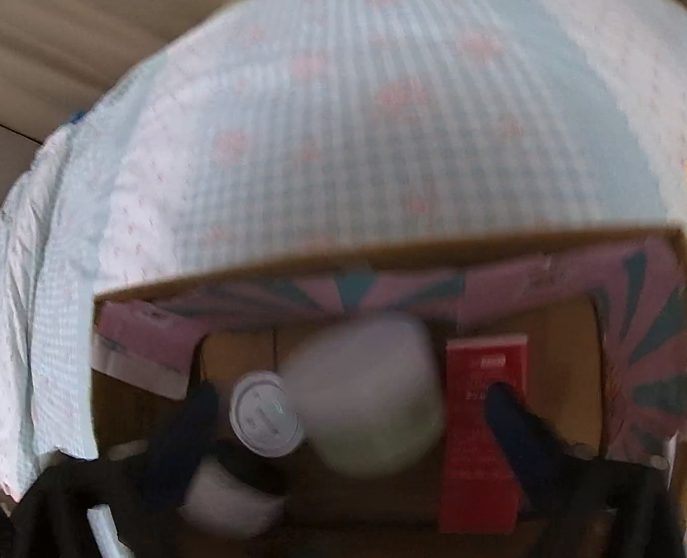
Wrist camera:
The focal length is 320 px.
Of the point at (446, 545) and the point at (210, 204), the shallower in depth is the point at (446, 545).
Of the point at (495, 268) and the point at (597, 350), the one sitting further away is the point at (597, 350).
In this image, the depth of the point at (496, 462) is roughly 4.8 in.
In camera coordinates, the red rectangular carton located at (483, 437) has a depth of 5.1 in.
The distance separating the point at (557, 114) and the red rectangular carton located at (483, 437) is roughly 9.2 in.
The point at (320, 361) appears at a camera distance of 5.8 in.
The point at (557, 114) sits 7.0 in from the camera.
